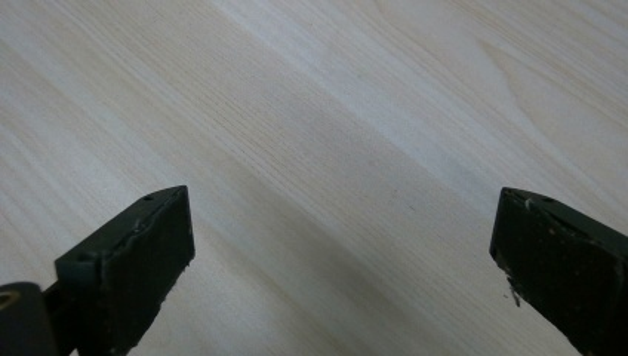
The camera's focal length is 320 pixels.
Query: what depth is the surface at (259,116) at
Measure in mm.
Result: Roughly 152 millimeters.
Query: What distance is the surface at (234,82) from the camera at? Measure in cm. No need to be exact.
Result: I'd say 15 centimeters.
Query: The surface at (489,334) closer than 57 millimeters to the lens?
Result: Nope.
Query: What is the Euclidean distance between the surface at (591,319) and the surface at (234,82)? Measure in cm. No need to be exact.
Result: My estimate is 15 centimeters.
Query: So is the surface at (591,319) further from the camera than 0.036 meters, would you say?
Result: Yep.
